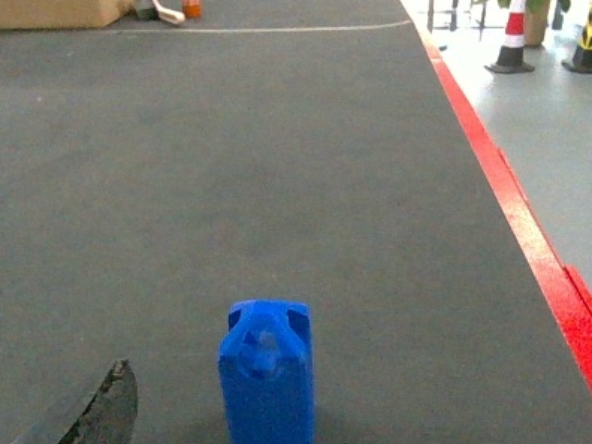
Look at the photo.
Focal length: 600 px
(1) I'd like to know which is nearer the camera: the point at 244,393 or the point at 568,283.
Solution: The point at 244,393
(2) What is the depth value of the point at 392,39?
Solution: Around 1231 millimeters
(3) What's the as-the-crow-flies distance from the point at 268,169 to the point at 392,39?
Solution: Around 641 millimeters
